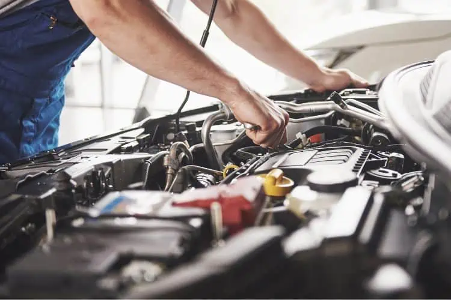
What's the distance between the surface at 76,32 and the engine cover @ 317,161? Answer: Approximately 79 cm.
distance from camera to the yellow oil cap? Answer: Close to 136 cm.
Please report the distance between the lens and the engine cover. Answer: Its depth is about 153 cm.
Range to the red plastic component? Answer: Looks like 121 cm.
